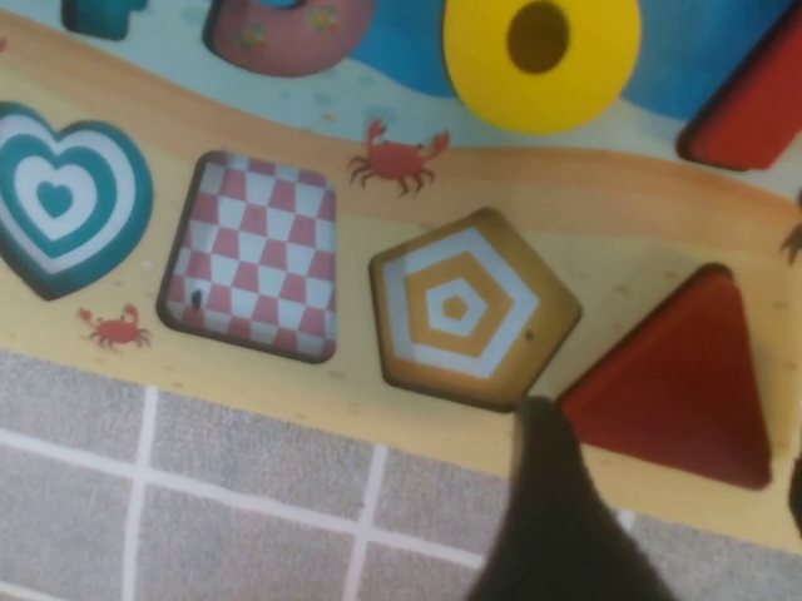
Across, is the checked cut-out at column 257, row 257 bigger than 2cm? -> Yep.
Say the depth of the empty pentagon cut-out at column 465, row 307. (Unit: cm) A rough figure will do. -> 13cm.
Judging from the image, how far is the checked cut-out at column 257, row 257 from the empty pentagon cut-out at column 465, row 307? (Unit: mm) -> 40mm.
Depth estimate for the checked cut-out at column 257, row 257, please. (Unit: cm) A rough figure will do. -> 14cm.
